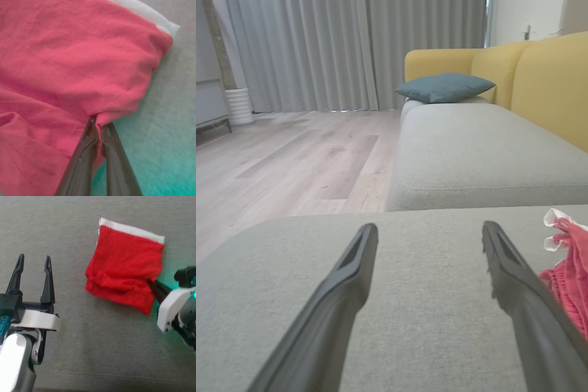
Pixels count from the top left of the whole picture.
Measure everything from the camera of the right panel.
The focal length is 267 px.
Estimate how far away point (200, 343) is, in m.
0.22
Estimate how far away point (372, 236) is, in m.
0.10
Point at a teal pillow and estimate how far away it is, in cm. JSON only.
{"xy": [444, 87], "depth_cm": 155.0}
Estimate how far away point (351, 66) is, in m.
3.30
